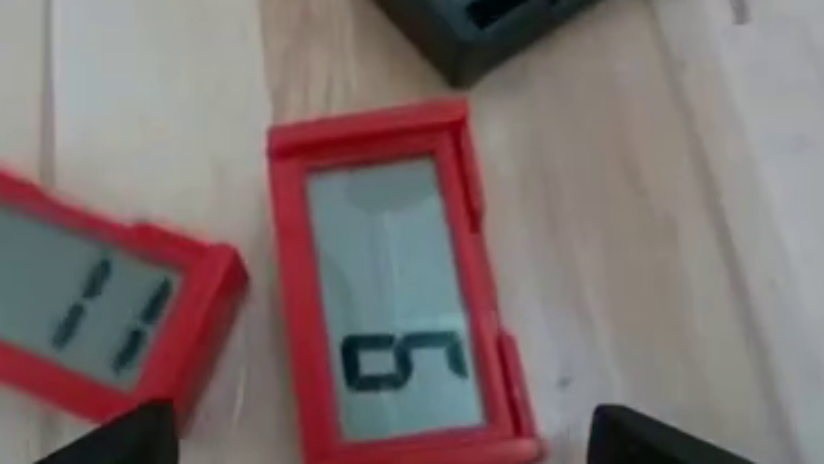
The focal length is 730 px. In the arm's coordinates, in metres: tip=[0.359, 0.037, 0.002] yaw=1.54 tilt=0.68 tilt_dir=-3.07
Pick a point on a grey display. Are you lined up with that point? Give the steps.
Grey display: pixel (55, 291)
Where the gripper would land if it went straight down: (389, 434)
Error right in the image: about -0.056 m
Error up in the image: about 0.024 m
Image right, in the arm's axes = (cos(yaw), sin(yaw)) = (cos(1.54), sin(1.54)) = (0.031, 1.000)
Image up, in the arm's axes = (-sin(yaw), cos(yaw)) = (-1.000, 0.031)
Move = error right * image right + error up * image up = -0.056 * (0.031, 1.000) + 0.024 * (-1.000, 0.031) = (-0.026, -0.055) m
Target = tip + move = (0.359, 0.037) + (-0.026, -0.055) = (0.333, -0.018) m
Distance to move = sqrt((-0.026)^2 + (-0.055)^2) = 0.061 m
Lined up (within 0.02 m)? 0.061 >= 0.02, so no
